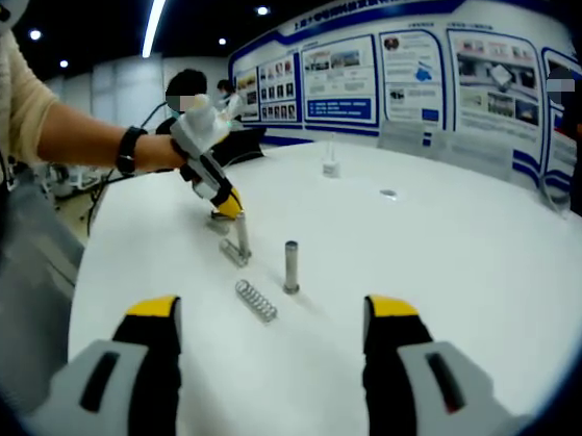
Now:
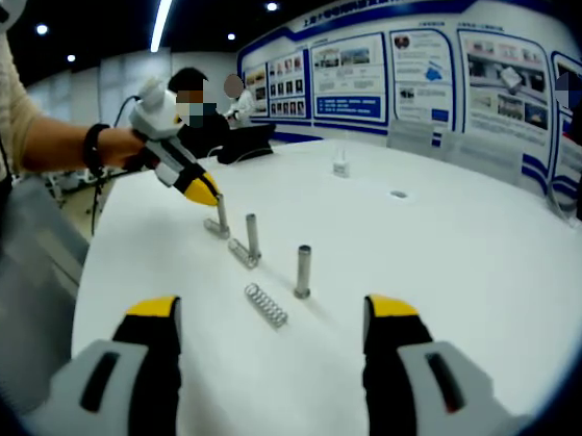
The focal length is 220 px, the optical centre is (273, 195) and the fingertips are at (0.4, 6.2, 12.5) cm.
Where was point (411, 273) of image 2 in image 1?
[403, 269]
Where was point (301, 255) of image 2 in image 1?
[288, 251]
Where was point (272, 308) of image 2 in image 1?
[262, 304]
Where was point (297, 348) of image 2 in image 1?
[288, 343]
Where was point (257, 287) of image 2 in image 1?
[247, 283]
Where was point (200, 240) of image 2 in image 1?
[193, 241]
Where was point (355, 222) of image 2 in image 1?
[345, 220]
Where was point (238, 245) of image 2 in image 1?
[229, 244]
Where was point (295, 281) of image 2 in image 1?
[284, 277]
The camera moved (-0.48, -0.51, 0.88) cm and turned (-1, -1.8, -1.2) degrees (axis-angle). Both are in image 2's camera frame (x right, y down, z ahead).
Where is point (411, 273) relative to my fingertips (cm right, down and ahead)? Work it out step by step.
Match in image 1: (403, 269)
Lens distortion: too large to triangulate
Depth ≈ 20.9 cm
Right of the camera ≈ 16.2 cm
Down from the camera ≈ 9.1 cm
From the fingertips = (right, down, depth) - fingertips = (16.2, 9.1, 20.9) - (0.4, 6.2, 12.5) = (15.8, 2.9, 8.4) cm
If I closed now, would that point be between the fingertips? no
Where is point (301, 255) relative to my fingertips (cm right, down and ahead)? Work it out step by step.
Match in image 1: (288, 251)
Lens distortion: small
With the camera's turn undone = (288, 251) rotated by (1, 1.8, 1.2) degrees = (294, 247)
Parallax in y = 247 - 255 = -8 px, too small to triangulate
Depth ≈ 18.2 cm
Right of the camera ≈ 2.4 cm
Down from the camera ≈ 5.1 cm
From the fingertips = (right, down, depth) - fingertips = (2.4, 5.1, 18.2) - (0.4, 6.2, 12.5) = (2.0, -1.1, 5.7) cm
If I closed now, would that point be between the fingertips? no
